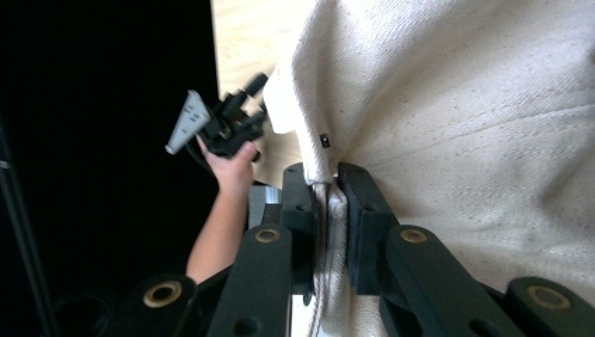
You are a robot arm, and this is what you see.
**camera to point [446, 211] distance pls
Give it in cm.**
14.2cm

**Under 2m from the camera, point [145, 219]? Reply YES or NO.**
YES

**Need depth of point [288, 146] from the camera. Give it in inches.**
20.0in

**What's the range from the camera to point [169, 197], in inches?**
48.4in

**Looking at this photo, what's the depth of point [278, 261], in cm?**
6.2cm

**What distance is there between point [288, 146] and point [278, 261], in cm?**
45.0cm

